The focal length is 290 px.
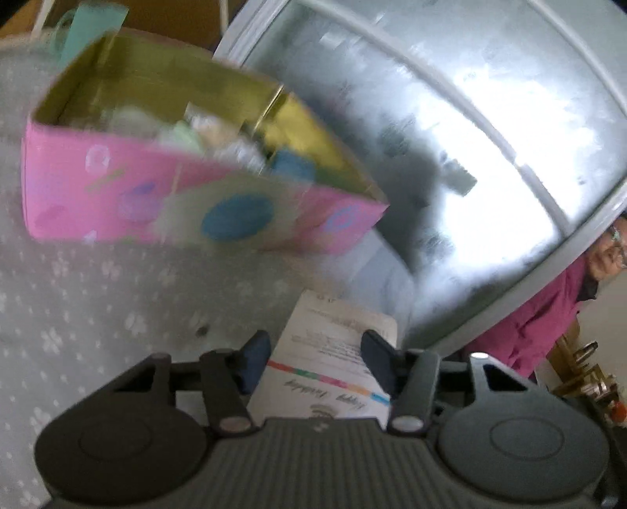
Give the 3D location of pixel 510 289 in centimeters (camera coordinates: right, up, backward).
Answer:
(34.8, -4.1, -45.7)

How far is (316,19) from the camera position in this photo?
383mm

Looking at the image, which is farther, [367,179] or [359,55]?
[359,55]

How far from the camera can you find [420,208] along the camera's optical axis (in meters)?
0.466

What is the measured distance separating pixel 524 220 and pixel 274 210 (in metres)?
0.436

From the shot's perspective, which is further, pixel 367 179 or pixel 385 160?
pixel 385 160

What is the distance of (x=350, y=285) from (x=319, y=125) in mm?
217

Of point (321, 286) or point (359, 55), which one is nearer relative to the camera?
point (321, 286)

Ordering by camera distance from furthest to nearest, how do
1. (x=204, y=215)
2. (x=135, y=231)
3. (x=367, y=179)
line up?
(x=367, y=179) → (x=204, y=215) → (x=135, y=231)

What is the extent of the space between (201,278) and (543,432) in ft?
0.599

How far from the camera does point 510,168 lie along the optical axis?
1.255 feet

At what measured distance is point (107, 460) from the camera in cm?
3.8

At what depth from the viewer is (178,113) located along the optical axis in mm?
307

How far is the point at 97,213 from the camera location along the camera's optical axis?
0.408 ft

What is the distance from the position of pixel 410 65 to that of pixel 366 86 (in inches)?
3.30

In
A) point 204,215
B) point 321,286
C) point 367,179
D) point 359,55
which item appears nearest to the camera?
point 204,215

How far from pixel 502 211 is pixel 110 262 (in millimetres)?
517

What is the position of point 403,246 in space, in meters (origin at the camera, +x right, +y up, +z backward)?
(0.145, 0.037, -0.504)

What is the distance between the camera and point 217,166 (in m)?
0.147

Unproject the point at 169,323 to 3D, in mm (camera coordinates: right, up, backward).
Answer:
(-82, -30, -139)

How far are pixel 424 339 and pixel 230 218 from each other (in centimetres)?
50.7

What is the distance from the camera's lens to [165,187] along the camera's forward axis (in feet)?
0.456

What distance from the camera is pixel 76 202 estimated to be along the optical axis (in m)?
0.111
